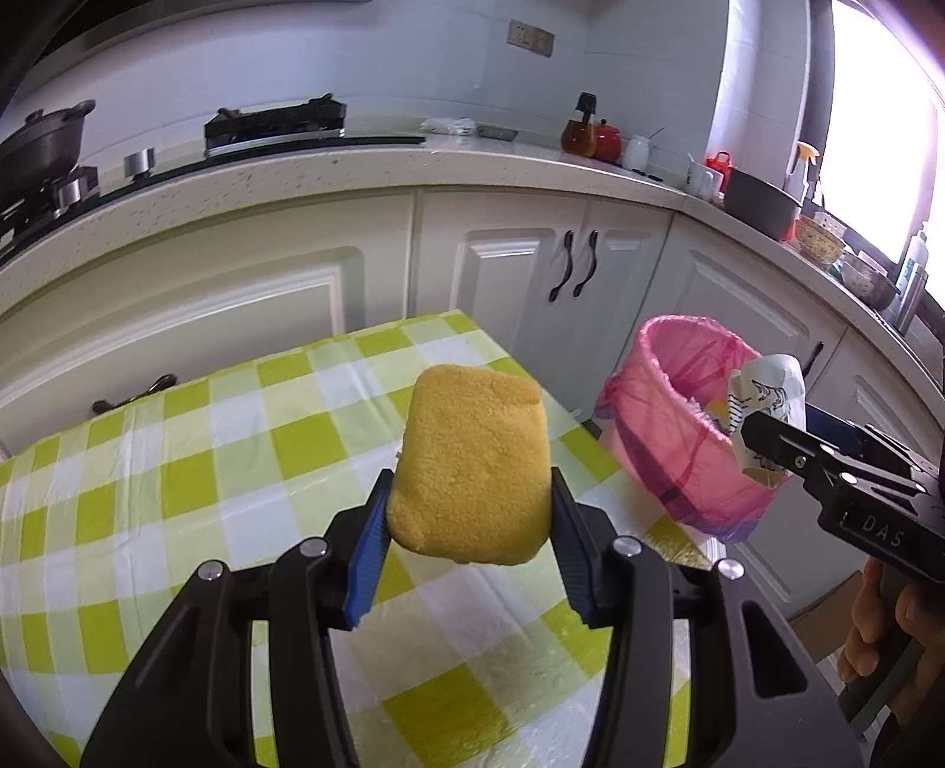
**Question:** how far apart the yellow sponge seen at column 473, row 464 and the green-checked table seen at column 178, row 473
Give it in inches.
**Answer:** About 10.8 inches apart.

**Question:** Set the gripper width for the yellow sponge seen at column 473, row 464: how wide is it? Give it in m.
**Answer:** It measures about 0.048 metres.

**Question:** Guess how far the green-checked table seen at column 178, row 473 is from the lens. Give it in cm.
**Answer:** Roughly 22.5 centimetres.

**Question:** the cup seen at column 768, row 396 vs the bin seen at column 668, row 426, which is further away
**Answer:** That would be the bin.

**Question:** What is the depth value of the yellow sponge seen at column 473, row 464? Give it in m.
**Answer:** It's roughly 0.110 metres from the lens.

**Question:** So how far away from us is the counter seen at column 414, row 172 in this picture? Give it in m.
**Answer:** Maybe 0.310 metres.

